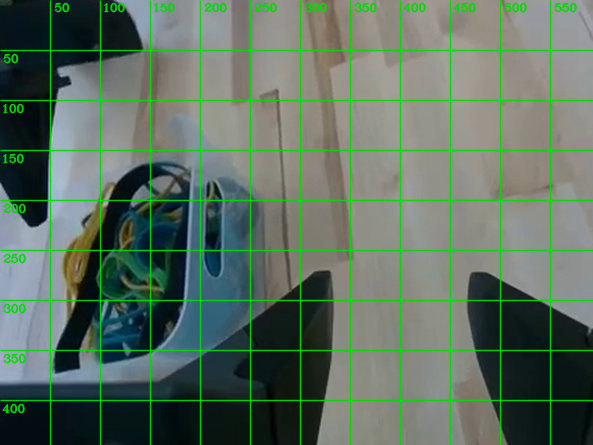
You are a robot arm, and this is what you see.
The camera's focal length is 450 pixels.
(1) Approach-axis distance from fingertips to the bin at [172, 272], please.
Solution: 0.123 metres
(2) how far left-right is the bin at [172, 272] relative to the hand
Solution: left 0.115 metres
